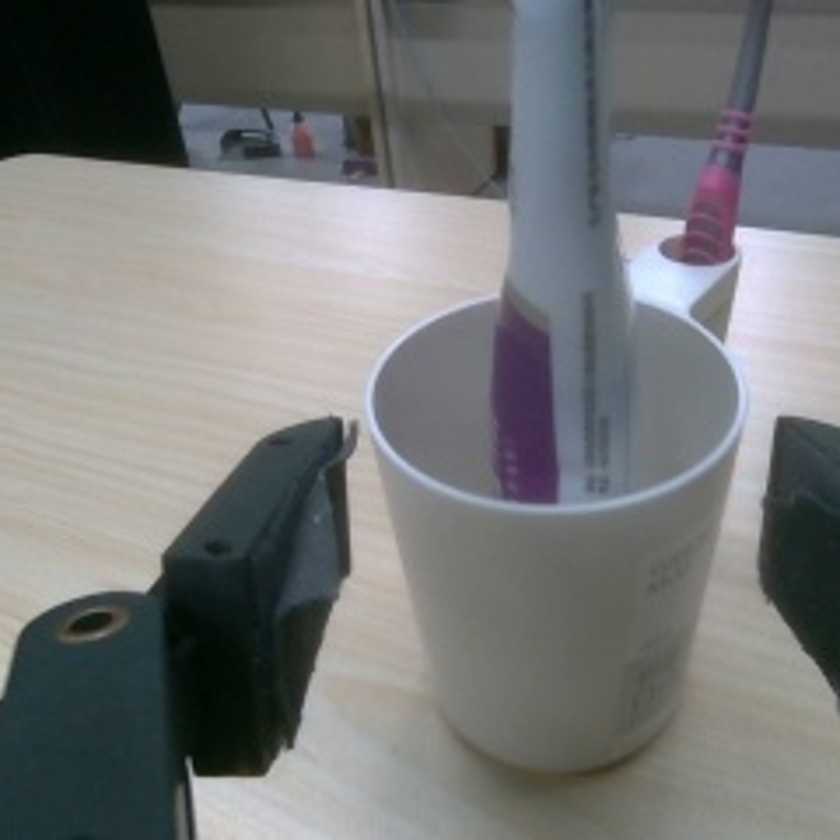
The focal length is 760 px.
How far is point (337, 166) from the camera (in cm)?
236.5
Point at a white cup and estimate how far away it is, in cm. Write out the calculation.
Position in the image: (558, 586)
Opposite edges: (397, 534), (715, 541)
Apparent size = sqrt((715 - 397)**2 + (541 - 534)**2) = 318 px
Physical size ~ 6.3 cm
Depth = focal length * physical size / apparent size = 760 * 6.3 / 318 = 15.1 cm
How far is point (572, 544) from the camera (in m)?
0.13
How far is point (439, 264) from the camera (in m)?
0.42
